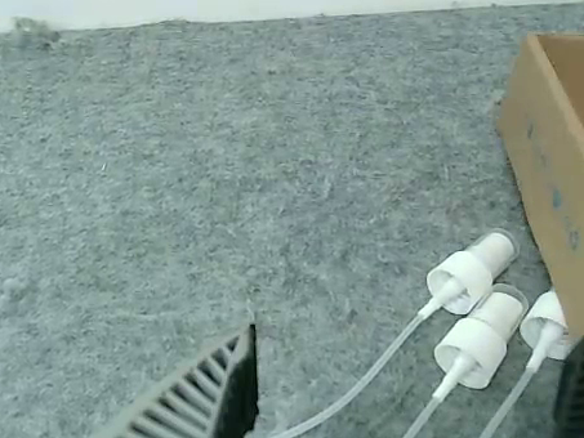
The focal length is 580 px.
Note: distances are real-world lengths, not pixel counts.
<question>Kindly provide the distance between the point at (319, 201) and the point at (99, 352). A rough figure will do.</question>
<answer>5 inches.</answer>
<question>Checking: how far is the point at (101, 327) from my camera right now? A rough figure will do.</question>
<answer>9 inches.</answer>
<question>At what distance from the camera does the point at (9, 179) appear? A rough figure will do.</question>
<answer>12 inches.</answer>
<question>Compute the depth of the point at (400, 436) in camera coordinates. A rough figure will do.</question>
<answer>8 inches.</answer>
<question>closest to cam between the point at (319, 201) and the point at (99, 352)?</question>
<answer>The point at (99, 352).</answer>
